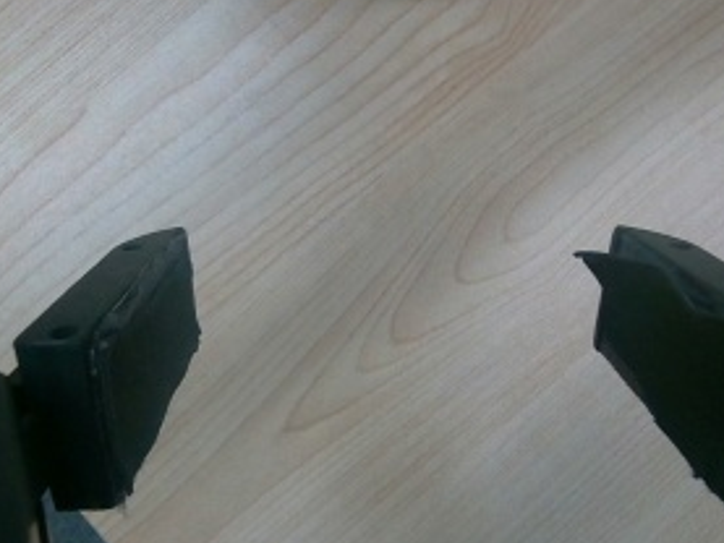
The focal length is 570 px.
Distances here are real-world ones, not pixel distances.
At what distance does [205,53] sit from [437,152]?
0.089m

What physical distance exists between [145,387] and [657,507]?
18.6cm

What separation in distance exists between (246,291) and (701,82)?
17.8 cm

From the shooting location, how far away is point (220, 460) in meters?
0.193

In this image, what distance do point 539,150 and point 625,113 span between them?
34 mm

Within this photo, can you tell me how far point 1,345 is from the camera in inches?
7.61

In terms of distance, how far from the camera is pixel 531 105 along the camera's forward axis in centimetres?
20.1

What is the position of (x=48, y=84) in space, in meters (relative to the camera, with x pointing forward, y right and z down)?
(0.198, -0.111, -0.066)

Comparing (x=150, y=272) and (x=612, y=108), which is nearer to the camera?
(x=150, y=272)

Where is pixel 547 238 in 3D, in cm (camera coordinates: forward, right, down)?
(19.9, 6.5, -1.1)

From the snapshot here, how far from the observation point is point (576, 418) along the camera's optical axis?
19.7 centimetres

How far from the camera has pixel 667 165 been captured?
0.201m

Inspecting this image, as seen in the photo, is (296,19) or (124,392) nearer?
(124,392)

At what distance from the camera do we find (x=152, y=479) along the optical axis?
0.192m

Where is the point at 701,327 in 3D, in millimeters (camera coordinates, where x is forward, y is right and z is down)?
(79, 47, 8)

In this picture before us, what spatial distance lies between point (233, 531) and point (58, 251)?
0.114 m

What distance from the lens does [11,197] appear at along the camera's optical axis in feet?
0.643

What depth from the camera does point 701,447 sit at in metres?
0.079

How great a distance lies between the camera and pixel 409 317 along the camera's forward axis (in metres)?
0.197

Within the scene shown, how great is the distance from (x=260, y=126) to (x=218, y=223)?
3.7 centimetres
